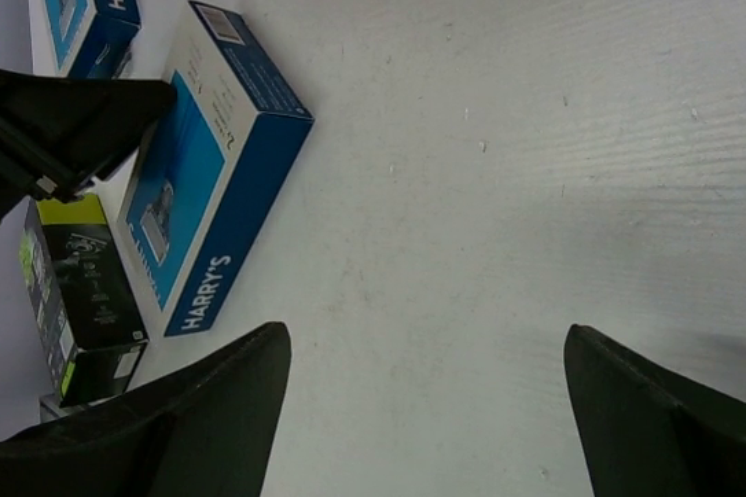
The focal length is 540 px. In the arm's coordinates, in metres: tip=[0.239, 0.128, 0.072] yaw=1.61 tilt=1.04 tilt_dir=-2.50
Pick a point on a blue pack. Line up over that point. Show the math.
Blue pack: pixel (217, 158)
Where the gripper would land: (552, 298)
Offset right in the image ≈ -0.191 m
Offset up in the image ≈ 0.063 m
Image right, in the arm's axes = (cos(yaw), sin(yaw)) = (cos(1.61), sin(1.61)) = (-0.039, 0.999)
Image up, in the arm's axes = (-sin(yaw), cos(yaw)) = (-0.999, -0.039)
Move = offset right × image right + offset up × image up = -0.191 × (-0.039, 0.999) + 0.063 × (-0.999, -0.039) = (-0.055, -0.193) m
Goal = tip + move = (0.239, 0.128) + (-0.055, -0.193) = (0.184, -0.065) m
Distance to move = √((-0.055)² + (-0.193)²) = 0.201 m
Lined up before the move (within 0.02 m)? 0.201 ≥ 0.02, so no
